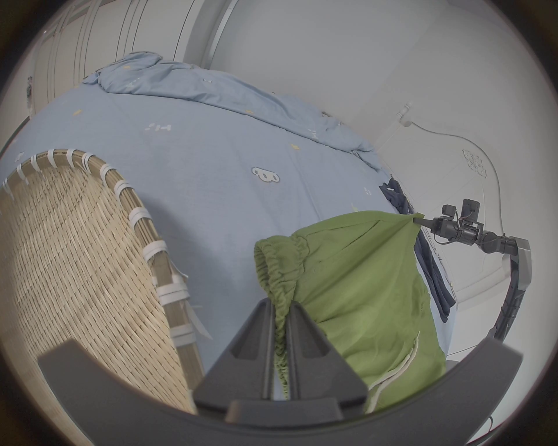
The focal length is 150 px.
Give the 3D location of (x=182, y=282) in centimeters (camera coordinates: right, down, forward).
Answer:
(-4.8, 2.9, 6.3)

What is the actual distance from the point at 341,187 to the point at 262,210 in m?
0.26

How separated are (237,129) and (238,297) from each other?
1.106 feet

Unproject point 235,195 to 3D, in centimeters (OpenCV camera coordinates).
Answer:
(-6.1, -3.7, 19.8)

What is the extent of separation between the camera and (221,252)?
0.487 ft

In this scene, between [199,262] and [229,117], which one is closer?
[199,262]

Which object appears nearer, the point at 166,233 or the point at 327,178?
the point at 166,233

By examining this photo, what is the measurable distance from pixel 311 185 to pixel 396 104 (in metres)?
1.50

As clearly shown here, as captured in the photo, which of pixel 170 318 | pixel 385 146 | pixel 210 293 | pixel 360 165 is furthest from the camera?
pixel 385 146

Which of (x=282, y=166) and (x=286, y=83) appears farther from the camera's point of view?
(x=286, y=83)

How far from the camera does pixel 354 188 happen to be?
0.43 meters

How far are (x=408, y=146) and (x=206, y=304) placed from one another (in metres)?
1.43

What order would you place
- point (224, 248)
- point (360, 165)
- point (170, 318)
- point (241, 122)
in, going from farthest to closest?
point (360, 165) → point (241, 122) → point (224, 248) → point (170, 318)

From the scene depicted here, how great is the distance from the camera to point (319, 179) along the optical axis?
34.0 cm

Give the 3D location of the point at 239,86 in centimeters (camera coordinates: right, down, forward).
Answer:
(-13.3, -45.2, 38.3)

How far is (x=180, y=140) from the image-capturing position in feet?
0.68

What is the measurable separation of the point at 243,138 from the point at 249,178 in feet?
0.42

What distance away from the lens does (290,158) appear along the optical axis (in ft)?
1.09

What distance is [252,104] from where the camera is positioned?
1.287 ft

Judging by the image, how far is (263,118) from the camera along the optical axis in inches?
15.87

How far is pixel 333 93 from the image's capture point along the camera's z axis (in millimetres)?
1158

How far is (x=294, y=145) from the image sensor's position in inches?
15.54

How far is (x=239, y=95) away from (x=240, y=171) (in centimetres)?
35.1
